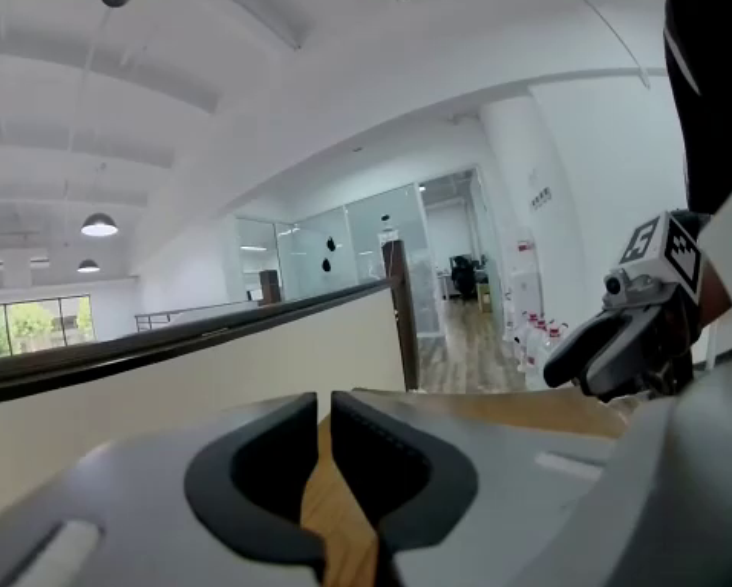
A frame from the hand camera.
distance camera to the surface at (377, 200) ... 381 centimeters
measured depth of the surface at (428, 295) ... 372 centimeters
3D dist the surface at (377, 200) to the surface at (428, 295) ... 181 centimeters
camera-to-surface at (245, 215) distance ... 335 centimeters
